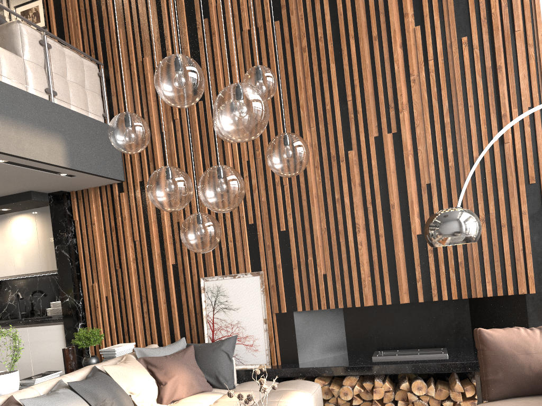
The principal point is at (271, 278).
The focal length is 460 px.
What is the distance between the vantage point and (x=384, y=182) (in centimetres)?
442

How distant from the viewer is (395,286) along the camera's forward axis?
14.6ft

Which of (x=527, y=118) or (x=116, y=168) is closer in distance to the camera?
(x=527, y=118)

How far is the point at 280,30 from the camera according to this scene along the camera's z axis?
465cm

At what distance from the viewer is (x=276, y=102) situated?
4.67 meters

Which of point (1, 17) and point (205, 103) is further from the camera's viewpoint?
point (205, 103)

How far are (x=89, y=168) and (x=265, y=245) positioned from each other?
6.43ft

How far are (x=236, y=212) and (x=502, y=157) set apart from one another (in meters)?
2.56

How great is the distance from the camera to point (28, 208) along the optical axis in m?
5.75

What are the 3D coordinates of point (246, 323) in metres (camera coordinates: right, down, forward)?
(-0.26, 0.47, 4.85)

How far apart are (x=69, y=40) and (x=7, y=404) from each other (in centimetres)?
441

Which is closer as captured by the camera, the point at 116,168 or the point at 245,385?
the point at 245,385

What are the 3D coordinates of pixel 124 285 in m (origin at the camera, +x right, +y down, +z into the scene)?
(-1.69, 0.09, 5.35)

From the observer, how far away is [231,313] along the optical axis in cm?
491

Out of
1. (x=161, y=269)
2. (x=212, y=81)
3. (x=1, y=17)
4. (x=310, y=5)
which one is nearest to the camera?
(x=1, y=17)

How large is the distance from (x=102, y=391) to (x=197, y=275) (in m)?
1.90

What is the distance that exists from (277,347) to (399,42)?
10.4 feet

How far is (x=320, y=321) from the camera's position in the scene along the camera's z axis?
493 centimetres

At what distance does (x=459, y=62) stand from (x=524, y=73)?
547mm

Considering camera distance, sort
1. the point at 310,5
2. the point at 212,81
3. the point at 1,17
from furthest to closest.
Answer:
the point at 212,81, the point at 310,5, the point at 1,17

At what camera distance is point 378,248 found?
4.47 meters

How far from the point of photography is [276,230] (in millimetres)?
4747

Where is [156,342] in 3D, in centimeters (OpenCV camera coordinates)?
(-130, 73, 526)
